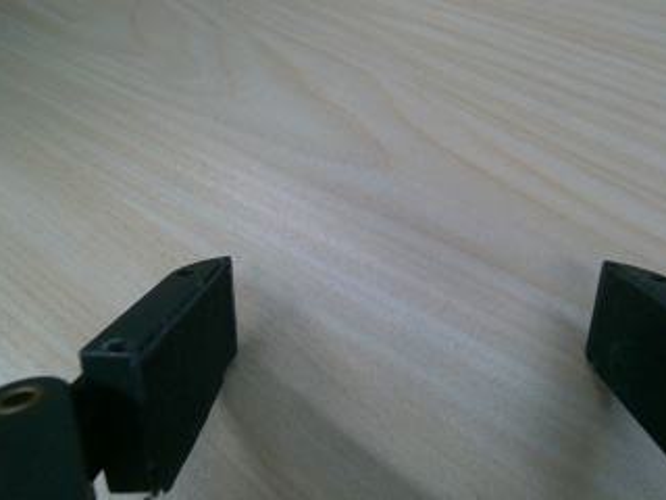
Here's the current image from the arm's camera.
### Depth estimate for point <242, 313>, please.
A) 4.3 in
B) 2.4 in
A

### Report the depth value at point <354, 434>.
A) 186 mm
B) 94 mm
B

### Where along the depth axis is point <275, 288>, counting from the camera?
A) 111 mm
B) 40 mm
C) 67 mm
A

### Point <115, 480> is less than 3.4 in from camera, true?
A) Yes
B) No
A

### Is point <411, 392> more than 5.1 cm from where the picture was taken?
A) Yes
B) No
A

